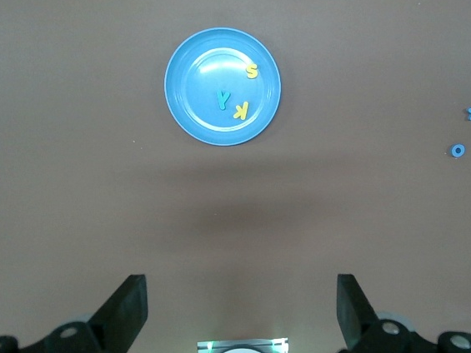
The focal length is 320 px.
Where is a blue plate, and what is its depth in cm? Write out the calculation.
Position in the image: (222, 82)
Edge pixels: (181, 44), (264, 127)
Span in pixels = √((264 − 181)² + (127 − 44)²) = 117 px
True span ≈ 19.7 cm
Distance from the camera = focal length × true span ÷ span in pixels = 320 × 19.7 ÷ 117 = 53.9 cm
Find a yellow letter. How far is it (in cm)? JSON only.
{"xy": [253, 68], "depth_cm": 55.9}
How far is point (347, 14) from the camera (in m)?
0.554
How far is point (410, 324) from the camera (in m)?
0.695
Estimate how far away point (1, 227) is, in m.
0.615
